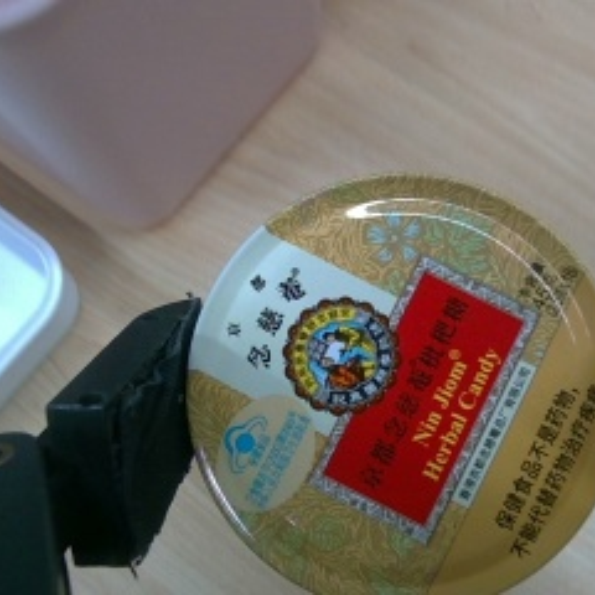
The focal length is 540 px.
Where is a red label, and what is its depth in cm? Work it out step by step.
Pixel: (402, 440)
Edge pixels: (375, 499), (474, 296)
Size in pixels = √((474 − 375)² + (499 − 296)²) = 226 px
Actual size ≈ 3.3 cm
Depth = focal length × actual size ÷ size in pixels = 540 × 3.3 ÷ 226 = 7.9 cm
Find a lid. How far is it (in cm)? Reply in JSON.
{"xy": [405, 395], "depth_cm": 7.9}
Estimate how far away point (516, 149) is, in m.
0.265
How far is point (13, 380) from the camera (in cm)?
22.4
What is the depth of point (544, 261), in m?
0.080
